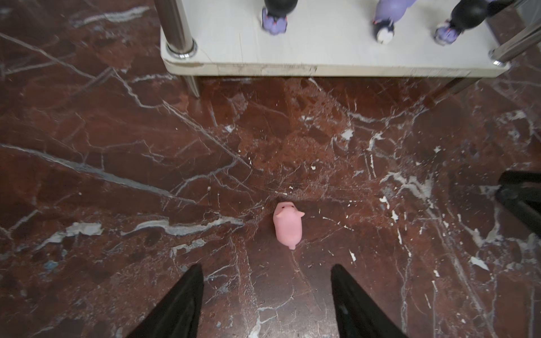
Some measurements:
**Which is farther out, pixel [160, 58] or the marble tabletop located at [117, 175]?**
Pixel [160, 58]

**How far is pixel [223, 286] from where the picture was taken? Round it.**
0.20m

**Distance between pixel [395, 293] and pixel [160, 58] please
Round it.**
0.42m

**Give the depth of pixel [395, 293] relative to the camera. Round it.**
0.23m

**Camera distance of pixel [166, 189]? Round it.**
0.22m

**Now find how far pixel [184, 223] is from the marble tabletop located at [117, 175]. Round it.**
0.09m

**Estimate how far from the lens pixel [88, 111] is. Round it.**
0.23m

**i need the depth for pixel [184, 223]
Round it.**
0.21m

